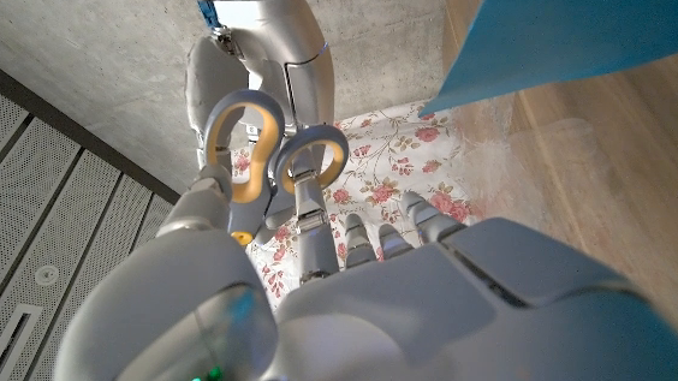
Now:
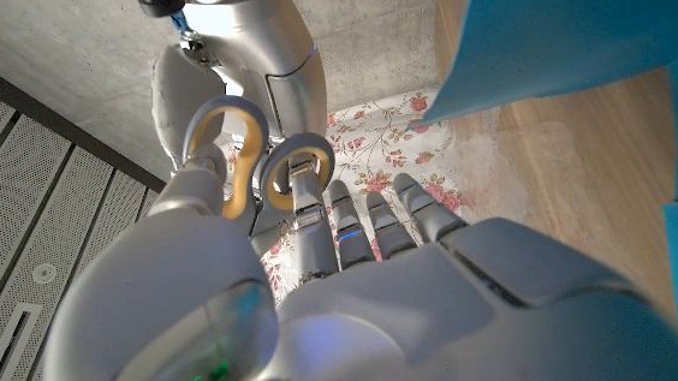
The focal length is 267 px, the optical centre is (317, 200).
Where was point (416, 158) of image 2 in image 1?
[423, 166]
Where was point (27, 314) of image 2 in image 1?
[27, 315]
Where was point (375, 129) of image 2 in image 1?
[382, 137]
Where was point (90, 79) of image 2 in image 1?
[102, 84]
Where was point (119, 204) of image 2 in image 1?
[124, 208]
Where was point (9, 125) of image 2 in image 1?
[21, 128]
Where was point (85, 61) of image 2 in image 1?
[98, 66]
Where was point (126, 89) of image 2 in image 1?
[136, 94]
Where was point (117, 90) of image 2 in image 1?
[127, 95]
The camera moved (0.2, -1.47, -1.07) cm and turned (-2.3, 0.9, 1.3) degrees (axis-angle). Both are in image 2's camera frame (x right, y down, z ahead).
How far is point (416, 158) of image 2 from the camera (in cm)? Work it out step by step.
In image 1: (423, 166)
Lens distortion: small
With the camera's turn undone = (423, 166) rotated by (2.3, -0.9, -1.3) degrees = (418, 153)
Disparity in y = 153 - 158 = -5 px, too small to triangulate
Depth: about 79.0 cm
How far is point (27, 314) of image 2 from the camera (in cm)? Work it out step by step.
In image 1: (27, 315)
Lens distortion: small, but non-square pixels can throw off triangulation
Depth: about 102.7 cm
